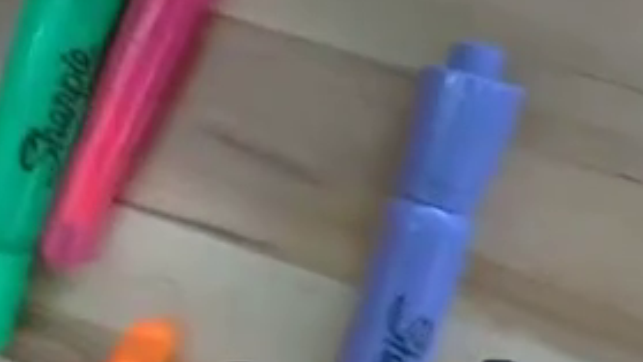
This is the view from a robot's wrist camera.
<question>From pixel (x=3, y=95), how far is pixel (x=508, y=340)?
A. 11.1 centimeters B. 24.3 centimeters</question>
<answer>A. 11.1 centimeters</answer>
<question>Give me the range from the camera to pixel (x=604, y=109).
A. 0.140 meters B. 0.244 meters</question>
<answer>A. 0.140 meters</answer>
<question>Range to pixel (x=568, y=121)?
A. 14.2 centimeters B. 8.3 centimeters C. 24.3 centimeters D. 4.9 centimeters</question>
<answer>A. 14.2 centimeters</answer>
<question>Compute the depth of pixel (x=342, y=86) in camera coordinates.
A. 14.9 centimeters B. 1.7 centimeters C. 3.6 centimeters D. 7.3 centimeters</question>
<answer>A. 14.9 centimeters</answer>
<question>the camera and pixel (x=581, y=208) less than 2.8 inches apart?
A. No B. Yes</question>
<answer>A. No</answer>
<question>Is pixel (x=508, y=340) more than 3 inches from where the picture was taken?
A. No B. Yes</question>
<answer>B. Yes</answer>
